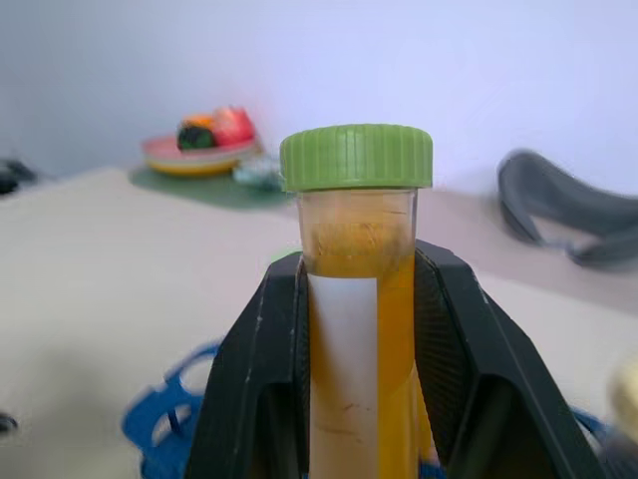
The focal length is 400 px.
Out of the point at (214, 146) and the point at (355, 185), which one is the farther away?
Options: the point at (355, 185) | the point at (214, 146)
the point at (214, 146)

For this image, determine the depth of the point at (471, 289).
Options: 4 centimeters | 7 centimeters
7 centimeters

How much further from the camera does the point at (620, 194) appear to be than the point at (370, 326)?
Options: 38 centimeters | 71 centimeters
38 centimeters

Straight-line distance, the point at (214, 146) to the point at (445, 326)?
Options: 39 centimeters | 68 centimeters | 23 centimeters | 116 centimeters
68 centimeters

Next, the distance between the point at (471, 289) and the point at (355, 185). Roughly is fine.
3 centimeters

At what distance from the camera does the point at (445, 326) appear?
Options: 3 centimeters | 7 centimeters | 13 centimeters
7 centimeters

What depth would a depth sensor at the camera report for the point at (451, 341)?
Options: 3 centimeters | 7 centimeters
7 centimeters

